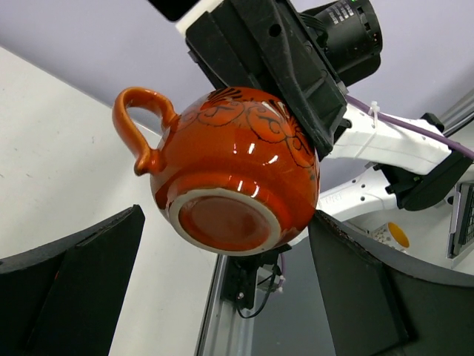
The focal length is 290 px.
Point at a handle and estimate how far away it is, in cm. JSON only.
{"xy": [135, 96], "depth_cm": 14.6}
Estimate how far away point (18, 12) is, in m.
0.62
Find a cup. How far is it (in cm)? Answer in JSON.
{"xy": [232, 167], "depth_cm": 11.2}
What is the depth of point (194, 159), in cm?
11.5
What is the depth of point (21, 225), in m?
0.44
